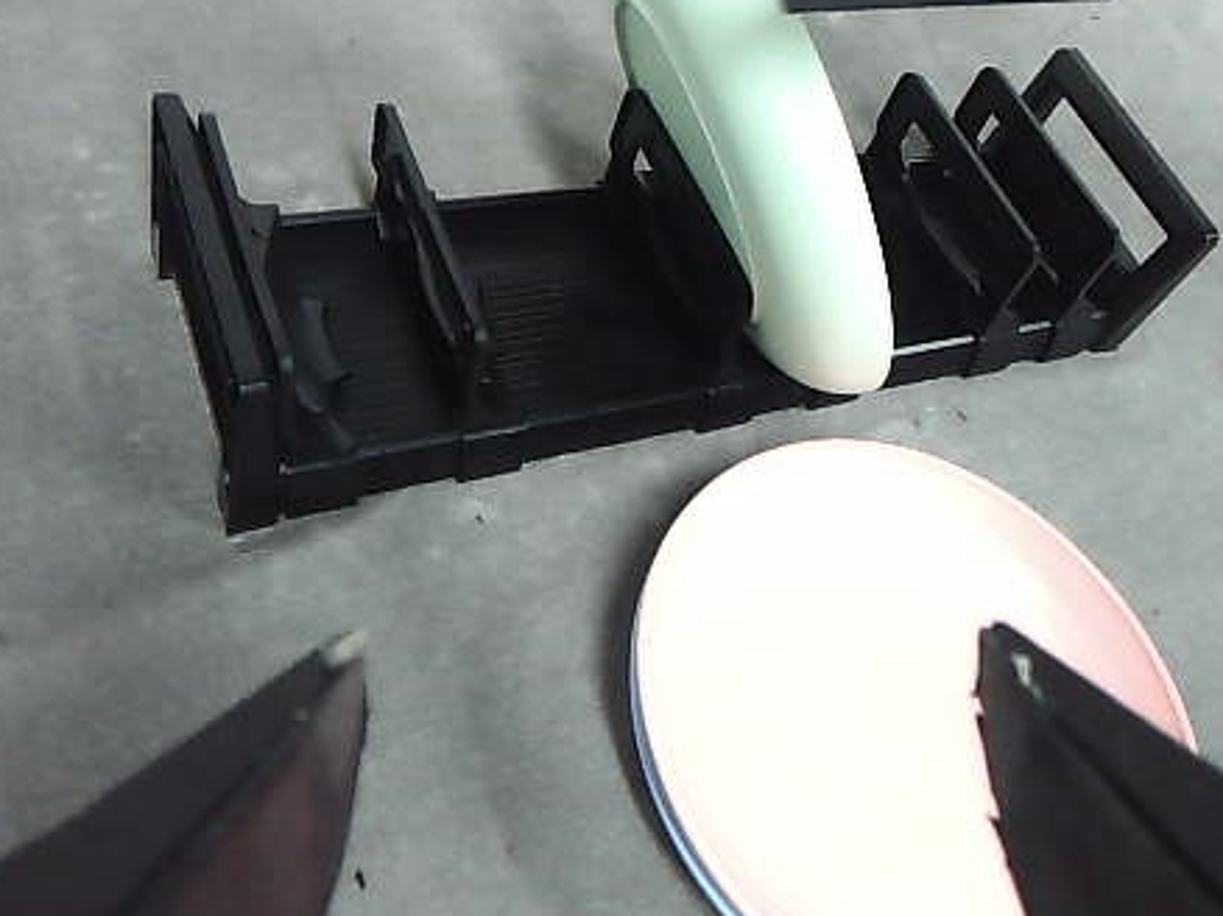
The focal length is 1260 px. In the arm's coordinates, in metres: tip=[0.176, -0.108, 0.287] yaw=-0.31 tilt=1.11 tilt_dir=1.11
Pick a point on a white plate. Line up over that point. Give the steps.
White plate: pixel (730, 71)
Going straight down, the gripper lands: below the image
Error right in the image: about 0.042 m
Error up in the image: about 0.238 m
Image right, in the arm's axes = (cos(yaw), sin(yaw)) = (cos(-0.31), sin(-0.31)) = (0.952, -0.305)
Image up, in the arm's axes = (-sin(yaw), cos(yaw)) = (0.305, 0.952)
Move = error right * image right + error up * image up = 0.042 * (0.952, -0.305) + 0.238 * (0.305, 0.952) = (0.113, 0.214) m
Goal = tip + move = (0.176, -0.108) + (0.113, 0.214) = (0.289, 0.106) m
Length of the move = sqrt(0.113^2 + 0.214^2) = 0.242 m
Lined up before the move (within 0.02 m)? 0.242 >= 0.02, so no
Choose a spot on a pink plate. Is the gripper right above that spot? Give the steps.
Pink plate: pixel (825, 587)
Going straight down, the gripper lands: below the image
Error right in the image: about 0.131 m
Error up in the image: about 0.186 m
Image right, in the arm's axes = (cos(yaw), sin(yaw)) = (cos(-0.31), sin(-0.31)) = (0.952, -0.305)
Image up, in the arm's axes = (-sin(yaw), cos(yaw)) = (0.305, 0.952)
Move = error right * image right + error up * image up = 0.131 * (0.952, -0.305) + 0.186 * (0.305, 0.952) = (0.181, 0.137) m
Goal = tip + move = (0.176, -0.108) + (0.181, 0.137) = (0.357, 0.029) m
Length of the move = sqrt(0.181^2 + 0.137^2) = 0.227 m
Lined up (within 0.02 m)? 0.227 >= 0.02, so no
